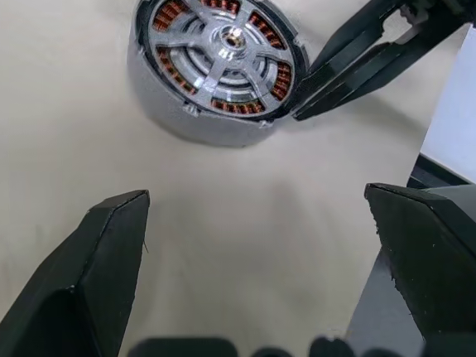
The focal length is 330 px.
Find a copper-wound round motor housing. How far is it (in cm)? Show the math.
Position in the image: (218, 60)
Edges: (132, 29), (293, 95)
Size in the image = sqrt((293 - 132)^2 + (95 - 29)^2) = 174 px
Physical size ≈ 7.6 cm
Depth = focal length * physical size / size in the image = 330 * 7.6 / 174 = 14.4 cm
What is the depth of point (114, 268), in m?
0.074
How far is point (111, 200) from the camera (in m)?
0.095
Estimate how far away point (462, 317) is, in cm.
6.4
